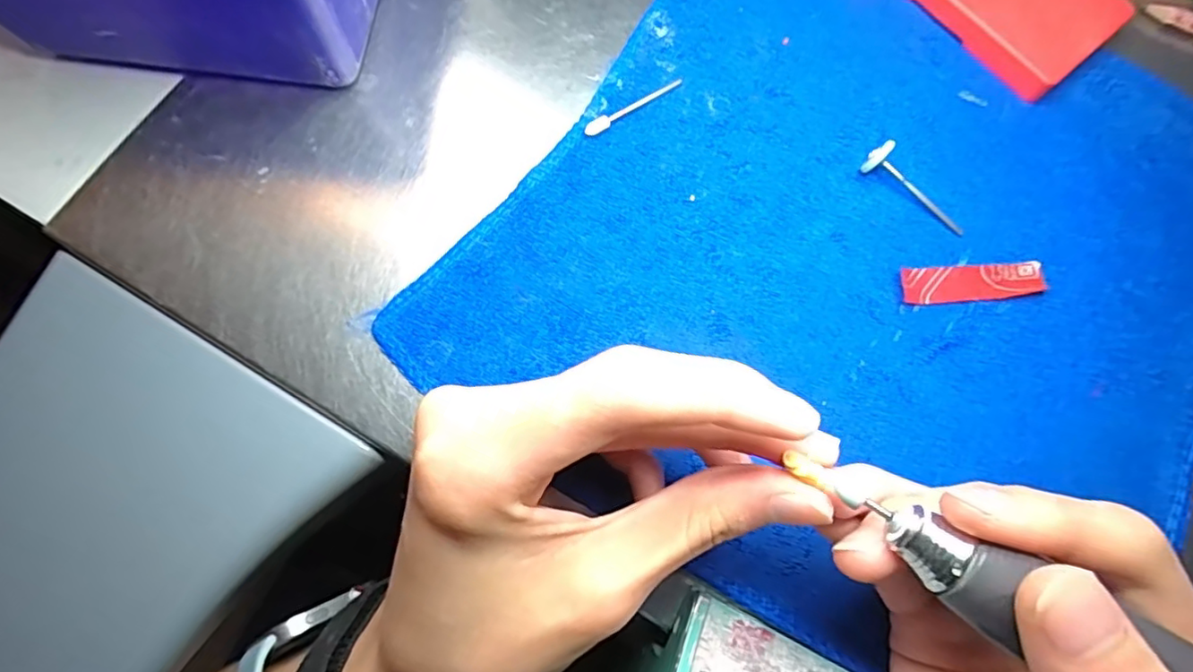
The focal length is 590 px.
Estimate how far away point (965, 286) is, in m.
0.226
